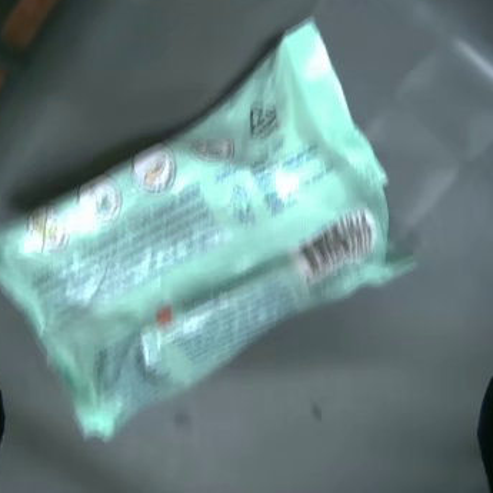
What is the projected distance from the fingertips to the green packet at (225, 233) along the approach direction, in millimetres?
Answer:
56 mm
